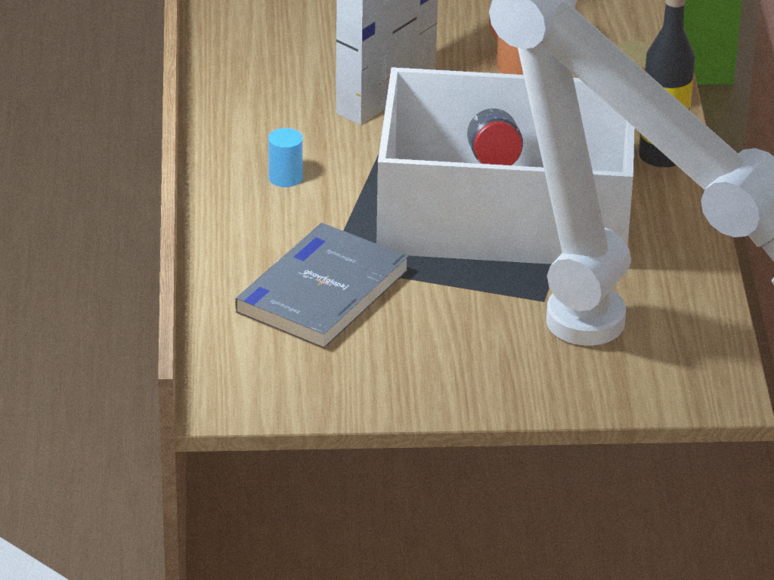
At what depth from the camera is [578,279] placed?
4494mm

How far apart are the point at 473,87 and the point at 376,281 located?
0.395 m

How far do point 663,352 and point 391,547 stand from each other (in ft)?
2.577

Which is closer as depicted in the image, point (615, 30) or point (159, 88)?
point (615, 30)

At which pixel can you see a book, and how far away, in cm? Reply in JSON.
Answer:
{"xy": [321, 285], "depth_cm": 461.8}

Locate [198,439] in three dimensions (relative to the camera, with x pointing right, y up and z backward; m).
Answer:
(-0.266, -0.212, -4.379)

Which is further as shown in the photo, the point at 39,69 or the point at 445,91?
the point at 39,69

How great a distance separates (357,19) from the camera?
4.893 meters

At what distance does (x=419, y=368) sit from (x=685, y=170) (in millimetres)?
503

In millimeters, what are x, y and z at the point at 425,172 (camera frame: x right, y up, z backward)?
(57, 175, -4631)

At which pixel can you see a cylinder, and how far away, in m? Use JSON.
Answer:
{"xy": [285, 157], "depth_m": 4.832}

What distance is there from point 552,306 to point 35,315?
137.0 centimetres

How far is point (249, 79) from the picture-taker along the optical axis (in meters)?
5.111

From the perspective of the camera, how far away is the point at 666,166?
4.927m

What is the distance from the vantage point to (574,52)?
169.29 inches

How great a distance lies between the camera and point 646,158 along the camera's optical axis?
194.19 inches

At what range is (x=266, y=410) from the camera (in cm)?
442.4

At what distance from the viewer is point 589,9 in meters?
5.304

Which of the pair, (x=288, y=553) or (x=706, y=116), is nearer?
(x=288, y=553)
